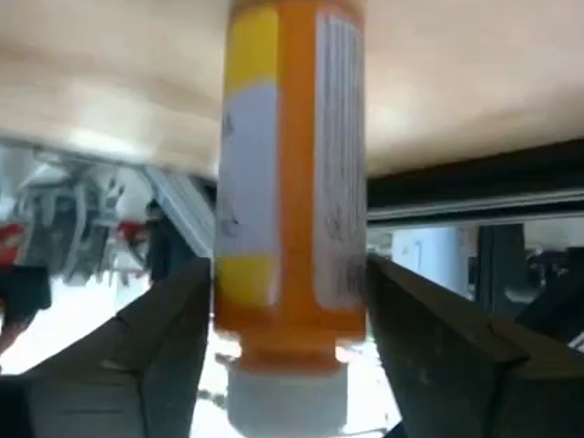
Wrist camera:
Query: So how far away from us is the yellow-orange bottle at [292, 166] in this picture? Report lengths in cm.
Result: about 9.2 cm
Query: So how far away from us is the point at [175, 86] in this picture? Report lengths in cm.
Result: about 15.5 cm
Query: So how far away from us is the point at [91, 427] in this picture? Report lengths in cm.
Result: about 4.2 cm
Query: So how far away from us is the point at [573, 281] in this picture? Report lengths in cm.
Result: about 18.2 cm
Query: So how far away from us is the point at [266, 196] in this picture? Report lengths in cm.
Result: about 9.2 cm
